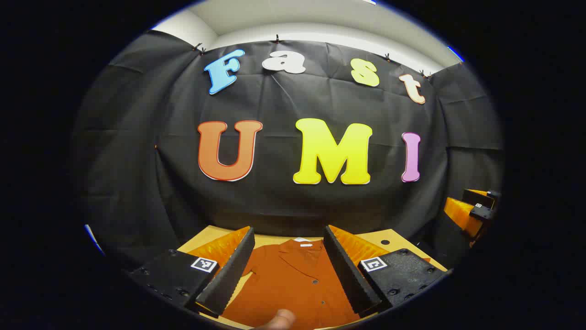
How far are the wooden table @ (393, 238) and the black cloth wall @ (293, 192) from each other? 60.4 cm.
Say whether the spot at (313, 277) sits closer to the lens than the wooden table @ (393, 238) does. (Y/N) Y.
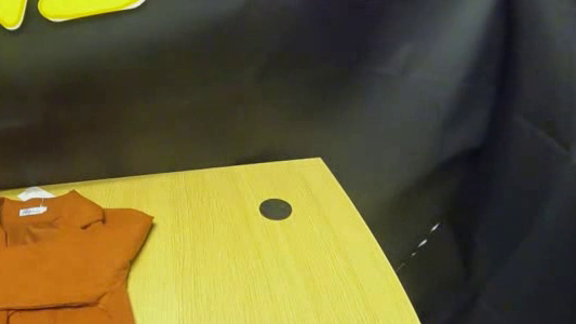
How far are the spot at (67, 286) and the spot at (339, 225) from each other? 43.1 cm.
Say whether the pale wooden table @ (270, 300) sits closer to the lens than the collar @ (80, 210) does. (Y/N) Y.
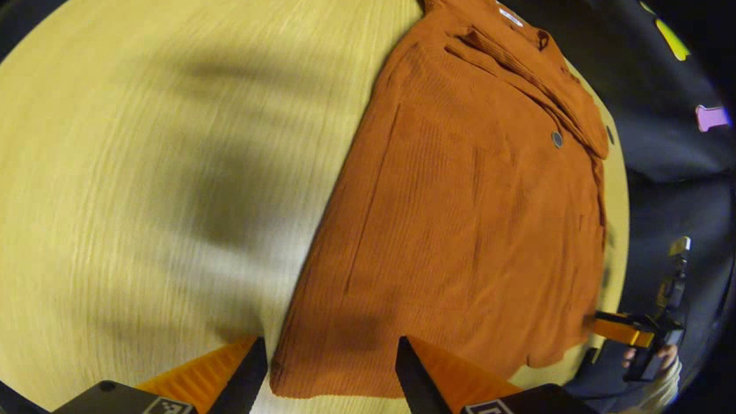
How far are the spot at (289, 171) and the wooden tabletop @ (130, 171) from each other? 10.4 cm.
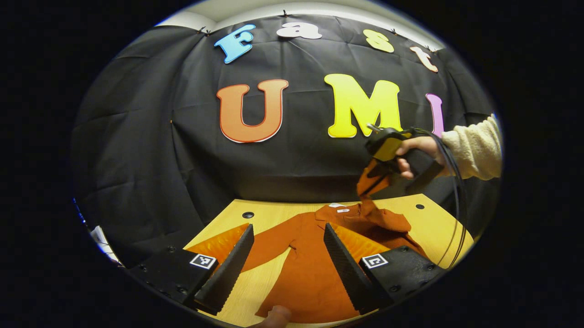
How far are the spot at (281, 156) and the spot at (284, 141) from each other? 6.7 cm.
